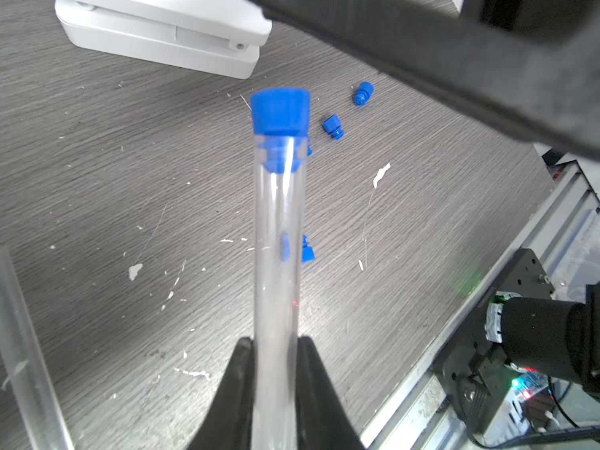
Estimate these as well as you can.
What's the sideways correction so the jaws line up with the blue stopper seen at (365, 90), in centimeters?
10.5 cm to the right

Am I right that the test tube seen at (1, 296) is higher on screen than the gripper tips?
yes

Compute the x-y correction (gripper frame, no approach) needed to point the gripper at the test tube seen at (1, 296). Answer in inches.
6.0 in to the left, 1.0 in down

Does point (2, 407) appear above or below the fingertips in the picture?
below

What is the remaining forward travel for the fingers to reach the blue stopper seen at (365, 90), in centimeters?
about 24.1 cm

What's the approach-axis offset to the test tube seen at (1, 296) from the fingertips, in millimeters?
about 53 mm

